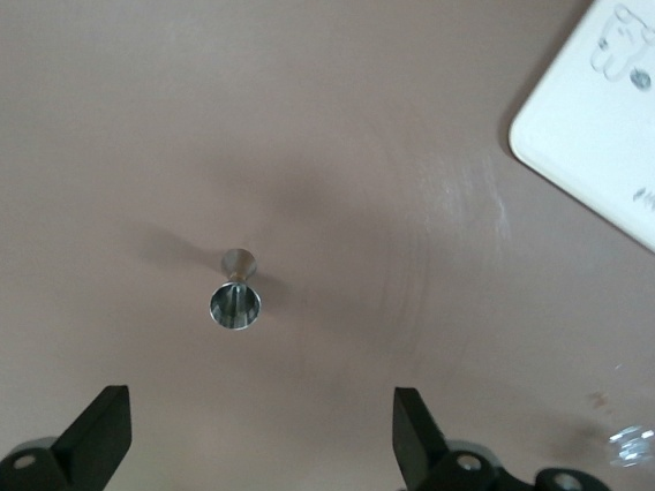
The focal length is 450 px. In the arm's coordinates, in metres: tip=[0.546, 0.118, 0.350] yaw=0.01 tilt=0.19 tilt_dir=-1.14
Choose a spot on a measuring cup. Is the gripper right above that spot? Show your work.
Measuring cup: at (234, 297)
Where the gripper would land: (255, 218)
Gap right in the picture: about -0.023 m
Gap up in the picture: about -0.057 m
Picture right, in the arm's axes = (cos(yaw), sin(yaw)) = (cos(0.01), sin(0.01)) = (1.000, 0.010)
Picture up, in the arm's axes = (-sin(yaw), cos(yaw)) = (-0.010, 1.000)
Move = gap right * picture right + gap up * picture up = -0.023 * (1.000, 0.010) + (-0.057) * (-0.010, 1.000) = (-0.022, -0.057) m
Target = tip + move = (0.546, 0.118) + (-0.022, -0.057) = (0.524, 0.061) m
Length of the move = sqrt((-0.022)^2 + (-0.057)^2) = 0.061 m
Lined up (within 0.02 m)? 0.061 >= 0.02, so no
